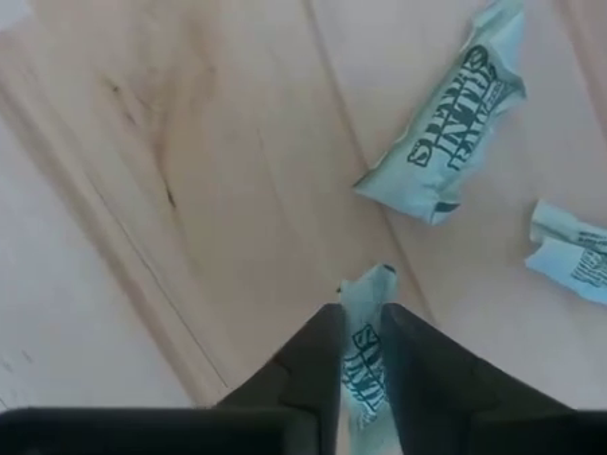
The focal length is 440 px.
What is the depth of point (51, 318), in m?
0.117
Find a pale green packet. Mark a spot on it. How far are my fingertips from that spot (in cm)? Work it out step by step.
Where the fingertips would meet: at (361, 319), depth ≈ 10.9 cm
Pale green packet: at (434, 156), depth ≈ 10.1 cm
Forward = object depth - fingertip depth = 10.1 - 10.9 = -0.8 cm
Right of the fingertips ≈ 1.6 cm
Down from the fingertips ≈ -3.9 cm
Distance = √(forward² + right² + down²) = √((-0.8)² + 1.6² + (-3.9)²) = 4.3 cm
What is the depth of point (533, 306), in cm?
12.5
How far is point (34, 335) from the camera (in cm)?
11.8
